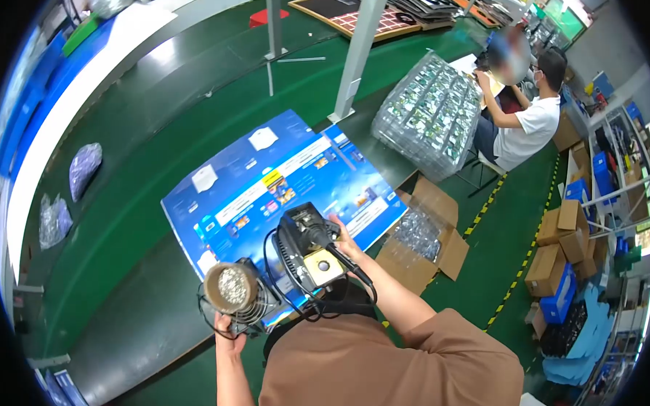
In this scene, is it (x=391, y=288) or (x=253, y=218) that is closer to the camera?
(x=391, y=288)

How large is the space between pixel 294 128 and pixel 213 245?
0.45 m

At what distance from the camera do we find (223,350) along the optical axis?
1.147ft

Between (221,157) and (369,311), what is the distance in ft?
2.05

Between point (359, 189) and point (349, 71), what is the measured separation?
0.35m

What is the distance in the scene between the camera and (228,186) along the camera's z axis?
0.63 meters

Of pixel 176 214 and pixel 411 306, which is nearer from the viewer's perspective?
pixel 411 306

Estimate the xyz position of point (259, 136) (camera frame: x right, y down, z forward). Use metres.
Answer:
(-0.215, -0.216, 0.690)

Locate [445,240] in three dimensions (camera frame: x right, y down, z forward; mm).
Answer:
(809, 254, 1341)

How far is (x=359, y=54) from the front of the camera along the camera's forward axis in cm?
45.7

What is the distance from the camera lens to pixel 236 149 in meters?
0.68

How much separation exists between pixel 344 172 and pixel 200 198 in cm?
45.7

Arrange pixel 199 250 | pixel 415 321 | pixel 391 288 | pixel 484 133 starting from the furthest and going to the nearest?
pixel 484 133 → pixel 199 250 → pixel 391 288 → pixel 415 321

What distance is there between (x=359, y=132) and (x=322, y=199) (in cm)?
27.4

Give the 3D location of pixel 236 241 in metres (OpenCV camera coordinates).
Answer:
(-0.255, 0.110, 0.603)

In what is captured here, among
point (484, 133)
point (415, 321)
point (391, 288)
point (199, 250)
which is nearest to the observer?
point (415, 321)

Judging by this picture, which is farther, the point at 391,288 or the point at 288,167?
the point at 288,167

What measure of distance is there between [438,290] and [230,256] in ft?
4.32

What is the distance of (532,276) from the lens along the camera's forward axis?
124.0cm

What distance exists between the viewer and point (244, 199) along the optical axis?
2.059 feet

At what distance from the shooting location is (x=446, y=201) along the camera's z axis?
1.34 meters

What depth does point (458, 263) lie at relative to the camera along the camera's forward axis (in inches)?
52.76

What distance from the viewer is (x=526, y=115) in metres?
0.67
